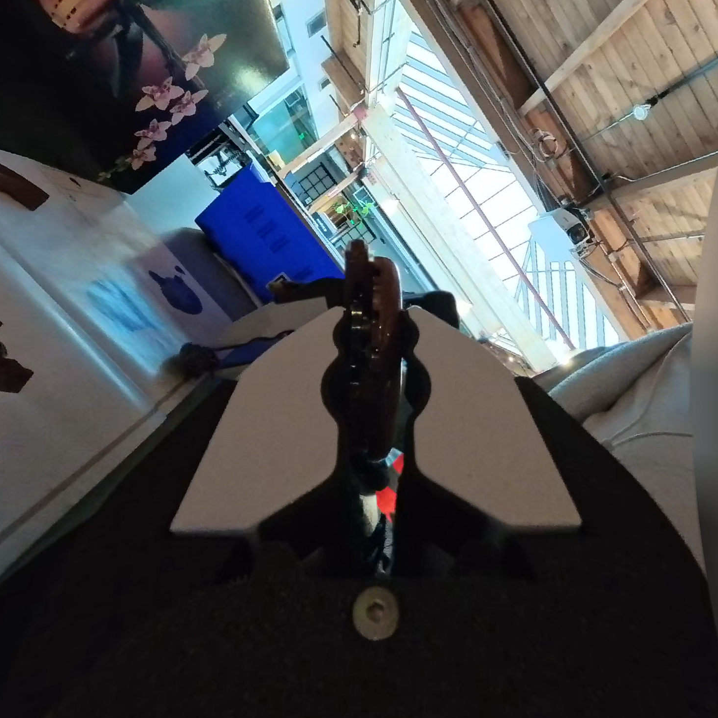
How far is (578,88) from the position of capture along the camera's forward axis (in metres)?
3.325

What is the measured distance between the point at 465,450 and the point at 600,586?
28mm

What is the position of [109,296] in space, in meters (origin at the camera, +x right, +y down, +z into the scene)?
(-0.144, -0.038, 0.236)

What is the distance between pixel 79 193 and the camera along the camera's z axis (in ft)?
0.940

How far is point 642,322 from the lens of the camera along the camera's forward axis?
424.3 centimetres

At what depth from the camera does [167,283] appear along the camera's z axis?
317 mm

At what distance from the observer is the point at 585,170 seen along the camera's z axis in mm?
3846

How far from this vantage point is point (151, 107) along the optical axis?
0.926ft

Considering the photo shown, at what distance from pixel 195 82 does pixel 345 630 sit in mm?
356

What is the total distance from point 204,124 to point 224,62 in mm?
67

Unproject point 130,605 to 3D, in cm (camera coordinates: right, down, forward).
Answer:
(-3.1, 3.3, 5.8)

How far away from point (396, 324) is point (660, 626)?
0.294 feet

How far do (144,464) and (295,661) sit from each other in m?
0.046

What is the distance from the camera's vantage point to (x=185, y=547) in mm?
64

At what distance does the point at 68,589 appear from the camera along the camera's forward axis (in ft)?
0.198

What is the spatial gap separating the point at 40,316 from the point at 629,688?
21.0 centimetres

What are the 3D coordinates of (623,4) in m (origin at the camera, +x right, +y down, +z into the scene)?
(1.694, -2.271, 2.319)

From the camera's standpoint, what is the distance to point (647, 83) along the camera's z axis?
2.778m
